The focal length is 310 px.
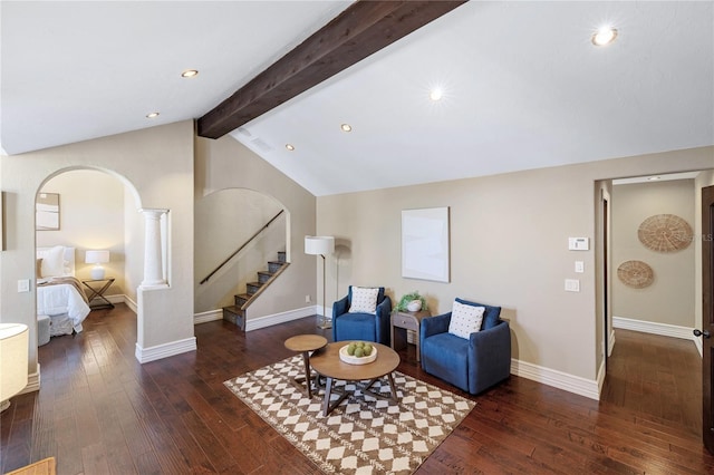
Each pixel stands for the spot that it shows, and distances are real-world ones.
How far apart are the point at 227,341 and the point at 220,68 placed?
12.2 ft

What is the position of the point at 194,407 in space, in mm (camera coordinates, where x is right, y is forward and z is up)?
(-1496, 2887, -1568)

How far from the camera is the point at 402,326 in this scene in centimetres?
413

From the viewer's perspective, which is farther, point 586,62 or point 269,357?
point 269,357

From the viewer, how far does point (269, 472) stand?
6.94 ft

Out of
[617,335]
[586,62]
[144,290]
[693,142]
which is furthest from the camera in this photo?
[617,335]

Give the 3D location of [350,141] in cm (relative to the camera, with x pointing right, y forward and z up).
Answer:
(-8, 400, 123)

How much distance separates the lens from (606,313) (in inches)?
160

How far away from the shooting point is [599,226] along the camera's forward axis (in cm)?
322

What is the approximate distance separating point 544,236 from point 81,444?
4497 mm

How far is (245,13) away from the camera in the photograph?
180 cm

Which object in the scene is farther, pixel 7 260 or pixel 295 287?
pixel 295 287

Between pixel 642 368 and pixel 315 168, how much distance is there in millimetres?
5068

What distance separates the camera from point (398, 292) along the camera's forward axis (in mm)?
4816

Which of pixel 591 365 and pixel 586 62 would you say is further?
pixel 591 365

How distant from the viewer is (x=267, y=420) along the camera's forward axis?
2.68m

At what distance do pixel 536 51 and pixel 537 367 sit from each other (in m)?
3.06

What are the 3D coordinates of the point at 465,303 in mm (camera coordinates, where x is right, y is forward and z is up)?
(1302, 3750, -795)

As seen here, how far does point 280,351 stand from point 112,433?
197 cm

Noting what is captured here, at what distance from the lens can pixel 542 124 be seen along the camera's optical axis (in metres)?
2.79

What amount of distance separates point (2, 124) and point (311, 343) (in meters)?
2.96

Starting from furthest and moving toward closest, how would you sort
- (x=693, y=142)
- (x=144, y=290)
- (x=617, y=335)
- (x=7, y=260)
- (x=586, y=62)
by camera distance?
(x=617, y=335), (x=144, y=290), (x=7, y=260), (x=693, y=142), (x=586, y=62)

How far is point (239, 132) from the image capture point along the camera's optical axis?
4773 millimetres
